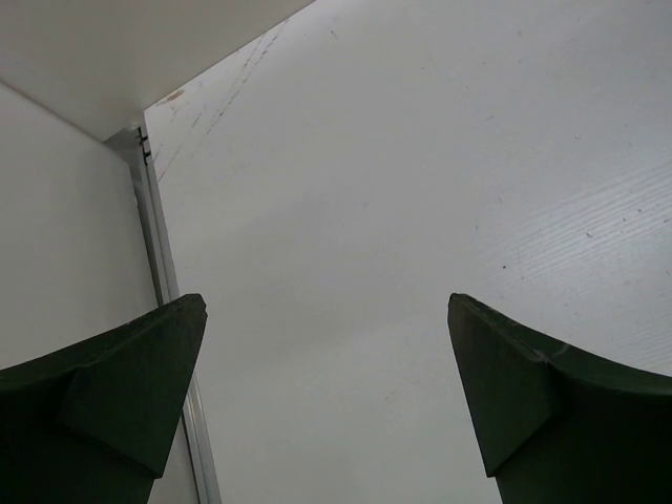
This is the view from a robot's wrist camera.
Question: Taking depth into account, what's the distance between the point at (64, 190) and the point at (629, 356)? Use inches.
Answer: 24.8 inches

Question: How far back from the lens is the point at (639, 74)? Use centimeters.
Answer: 36.6 centimeters

